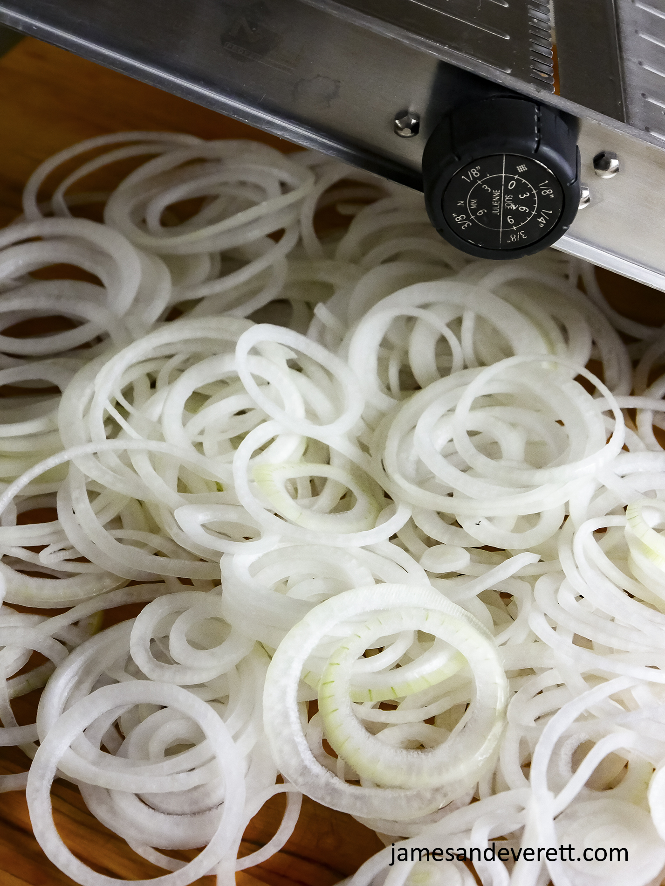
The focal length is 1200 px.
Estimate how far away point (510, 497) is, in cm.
32.7
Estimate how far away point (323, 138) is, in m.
0.322
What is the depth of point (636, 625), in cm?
31.4
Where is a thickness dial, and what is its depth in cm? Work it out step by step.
Location: (502, 176)
Edge pixels: (467, 252), (538, 103)
Apparent size = √((538 − 467)² + (252 − 103)²) = 165 px
True size ≈ 4.1 cm
Distance from the camera = focal length × true size ÷ apparent size = 1200 × 4.1 ÷ 165 = 29.8 cm
